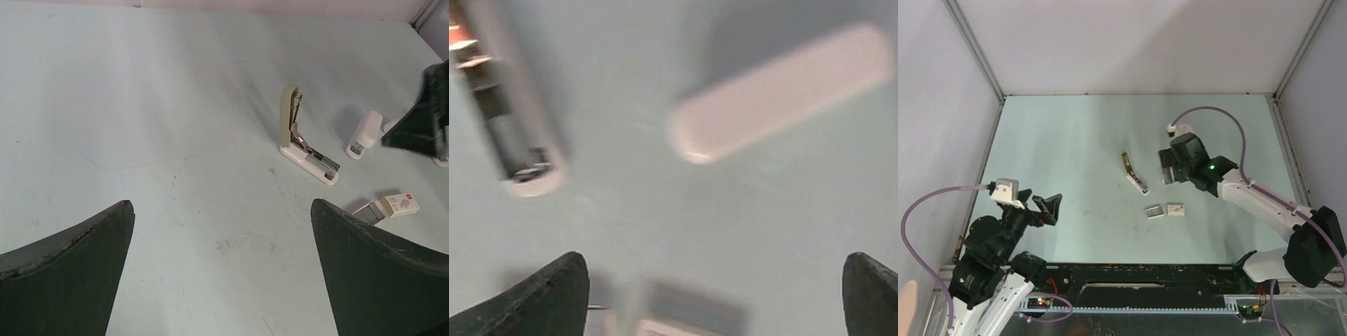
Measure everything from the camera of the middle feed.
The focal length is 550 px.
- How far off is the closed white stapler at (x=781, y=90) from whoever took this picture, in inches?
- 9.1 in
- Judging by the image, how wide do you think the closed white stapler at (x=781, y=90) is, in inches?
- 1.1 in
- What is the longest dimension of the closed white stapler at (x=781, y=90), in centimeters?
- 10.5 cm
